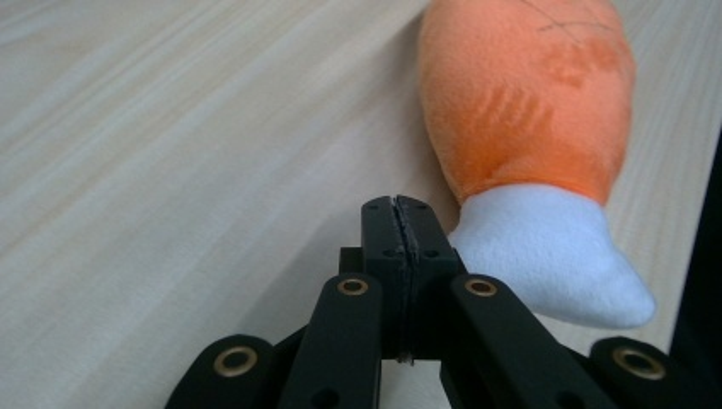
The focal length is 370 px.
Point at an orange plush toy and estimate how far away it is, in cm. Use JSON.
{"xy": [527, 63], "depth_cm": 12.4}
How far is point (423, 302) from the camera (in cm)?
7.8
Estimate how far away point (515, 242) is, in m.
0.09
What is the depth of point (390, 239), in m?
0.09
